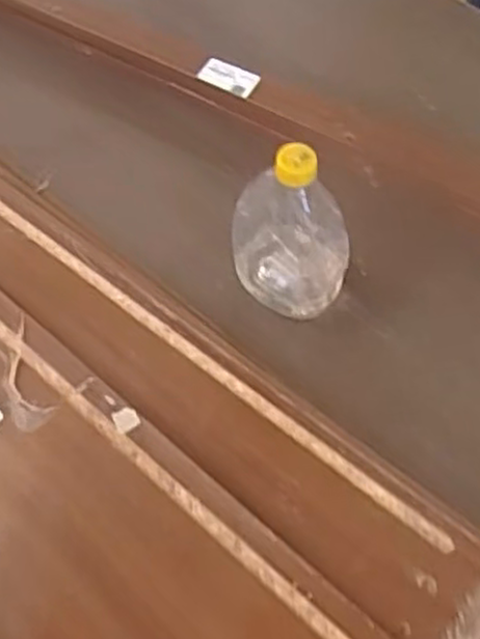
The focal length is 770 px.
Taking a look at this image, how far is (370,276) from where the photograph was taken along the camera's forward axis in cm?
72.6

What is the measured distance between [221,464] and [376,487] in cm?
11.5

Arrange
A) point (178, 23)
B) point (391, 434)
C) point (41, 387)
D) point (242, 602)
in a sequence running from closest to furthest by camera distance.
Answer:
point (242, 602), point (41, 387), point (391, 434), point (178, 23)

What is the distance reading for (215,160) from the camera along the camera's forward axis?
2.523 feet

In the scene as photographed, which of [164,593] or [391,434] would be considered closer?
[164,593]

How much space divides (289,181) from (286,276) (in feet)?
0.46

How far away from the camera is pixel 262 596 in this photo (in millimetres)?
548

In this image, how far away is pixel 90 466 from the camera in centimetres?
59.0

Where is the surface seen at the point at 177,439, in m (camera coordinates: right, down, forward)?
(-0.047, 0.087, 0.615)

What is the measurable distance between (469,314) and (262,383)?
0.712 feet

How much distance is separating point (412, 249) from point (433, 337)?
0.09 metres

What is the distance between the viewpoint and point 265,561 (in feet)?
1.82

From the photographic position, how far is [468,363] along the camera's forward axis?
2.286 ft

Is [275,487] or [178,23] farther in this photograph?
[178,23]

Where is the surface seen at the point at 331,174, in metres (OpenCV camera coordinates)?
(0.090, -0.142, 0.736)

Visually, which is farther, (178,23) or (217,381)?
(178,23)

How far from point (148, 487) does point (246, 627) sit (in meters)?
0.11

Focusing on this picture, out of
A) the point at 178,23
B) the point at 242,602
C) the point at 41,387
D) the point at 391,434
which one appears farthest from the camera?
the point at 178,23

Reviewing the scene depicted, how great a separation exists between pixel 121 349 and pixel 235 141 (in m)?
0.25

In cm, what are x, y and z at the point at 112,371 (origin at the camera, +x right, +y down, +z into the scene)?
(-10.1, 3.8, 63.2)

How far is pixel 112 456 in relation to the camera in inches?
23.21

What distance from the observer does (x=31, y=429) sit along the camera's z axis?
59.8cm

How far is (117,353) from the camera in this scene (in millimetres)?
639
